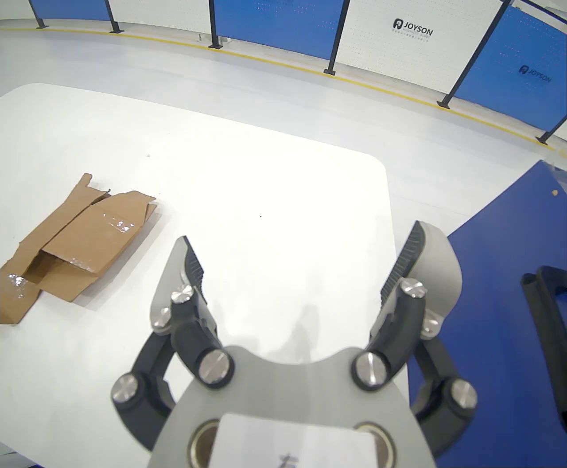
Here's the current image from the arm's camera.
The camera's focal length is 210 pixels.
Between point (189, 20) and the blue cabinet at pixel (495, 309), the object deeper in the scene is point (189, 20).
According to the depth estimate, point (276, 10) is 2.18 m from the camera.
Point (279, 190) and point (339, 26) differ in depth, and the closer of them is point (279, 190).
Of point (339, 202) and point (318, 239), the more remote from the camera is point (339, 202).
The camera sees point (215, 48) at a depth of 2.63 m.
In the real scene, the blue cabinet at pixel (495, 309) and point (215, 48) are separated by 3.55 m, point to point.
